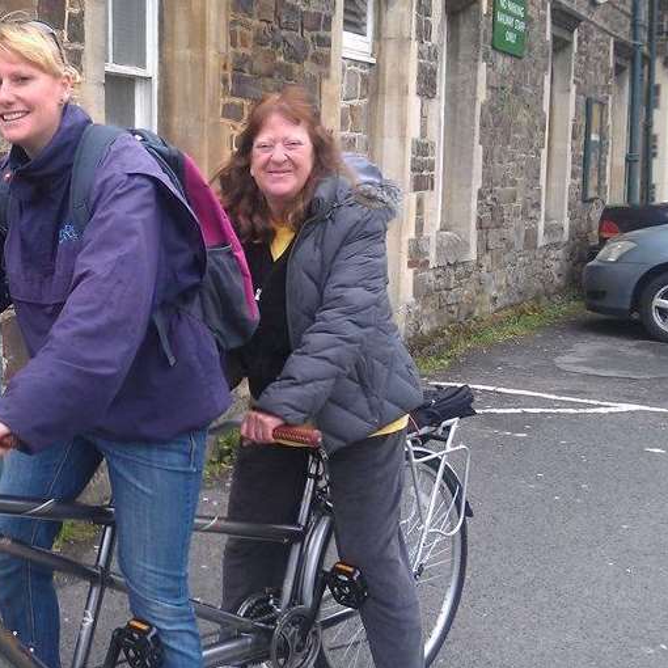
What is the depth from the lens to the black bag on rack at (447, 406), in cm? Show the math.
Edge pixels: (411, 415), (474, 408)
Physical size across the line of sight ≈ 19.6 cm
Size in pixels = √((474 − 411)² + (415 − 408)²) = 63 px
Focal length ≈ 1260 px
Distance from the camera = focal length × physical size ÷ size in pixels = 1260 × 19.6 ÷ 63 = 392.0 cm
